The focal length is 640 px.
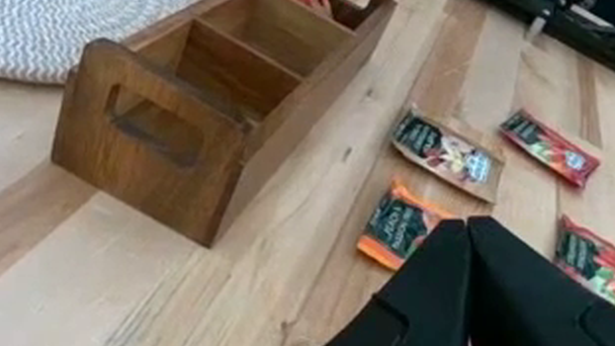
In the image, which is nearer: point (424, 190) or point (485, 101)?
point (424, 190)

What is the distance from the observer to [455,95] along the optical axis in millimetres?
487

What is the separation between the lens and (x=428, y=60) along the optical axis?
0.520 meters

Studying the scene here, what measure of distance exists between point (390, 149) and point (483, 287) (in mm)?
315

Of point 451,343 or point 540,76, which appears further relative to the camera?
point 540,76

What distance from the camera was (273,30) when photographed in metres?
0.395

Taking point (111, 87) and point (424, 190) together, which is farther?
point (424, 190)

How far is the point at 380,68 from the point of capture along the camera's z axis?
47.4cm

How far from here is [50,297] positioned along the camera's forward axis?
245 mm

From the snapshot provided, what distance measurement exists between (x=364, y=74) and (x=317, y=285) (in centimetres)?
20.9

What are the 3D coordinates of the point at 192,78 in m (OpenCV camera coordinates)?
(-0.057, -0.049, 0.340)

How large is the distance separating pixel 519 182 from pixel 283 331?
0.223 m

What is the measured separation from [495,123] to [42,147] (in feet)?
1.028

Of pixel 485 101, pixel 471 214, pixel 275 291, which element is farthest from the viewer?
pixel 485 101

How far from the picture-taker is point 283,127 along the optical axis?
29.7cm

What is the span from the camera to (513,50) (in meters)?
0.617

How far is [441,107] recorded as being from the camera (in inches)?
18.24

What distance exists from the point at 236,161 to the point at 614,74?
1.921 ft

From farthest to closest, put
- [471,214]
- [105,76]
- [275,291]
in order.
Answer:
[471,214] → [275,291] → [105,76]

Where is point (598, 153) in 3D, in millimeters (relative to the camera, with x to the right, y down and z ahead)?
(242, -16, 506)

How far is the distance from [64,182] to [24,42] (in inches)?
3.56

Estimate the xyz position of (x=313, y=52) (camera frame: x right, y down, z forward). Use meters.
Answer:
(0.004, -0.073, 0.389)

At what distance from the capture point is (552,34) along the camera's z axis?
0.704 metres
